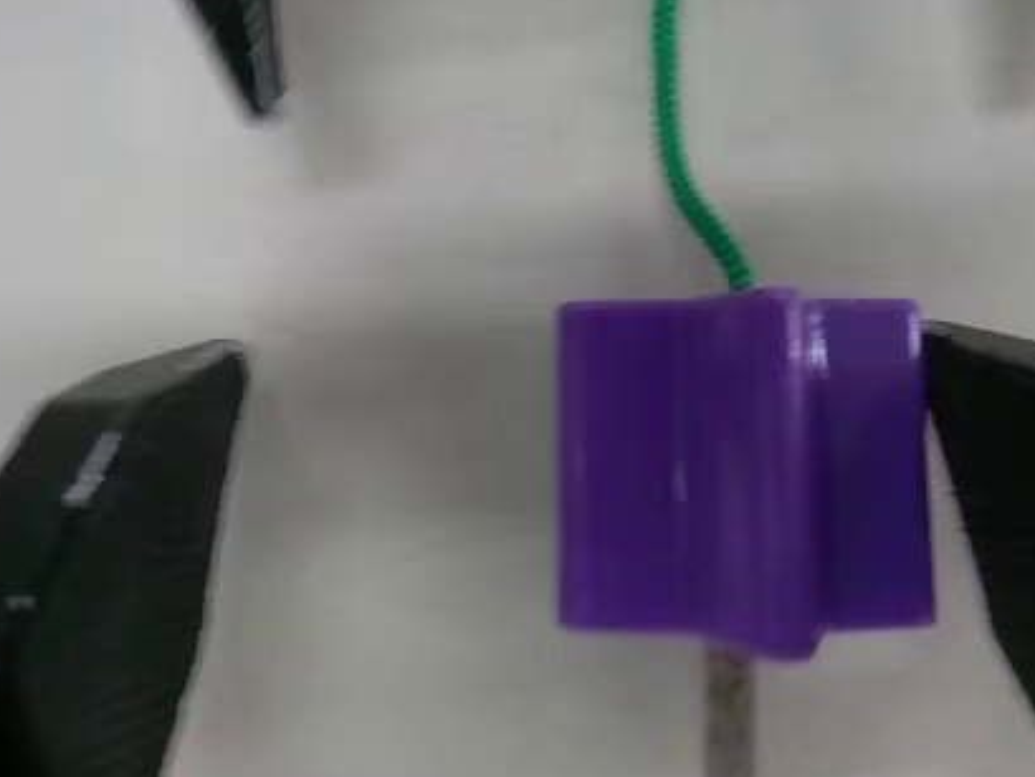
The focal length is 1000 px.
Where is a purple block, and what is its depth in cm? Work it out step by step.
Position in the image: (742, 431)
Edges: (560, 474), (924, 474)
Size in the image = 924 - 560 = 364 px
True size ≈ 3.2 cm
Distance from the camera = focal length · true size / size in the image = 1000 · 3.2 / 364 = 8.8 cm
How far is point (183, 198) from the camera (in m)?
0.112
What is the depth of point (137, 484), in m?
0.072
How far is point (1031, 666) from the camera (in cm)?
7.9
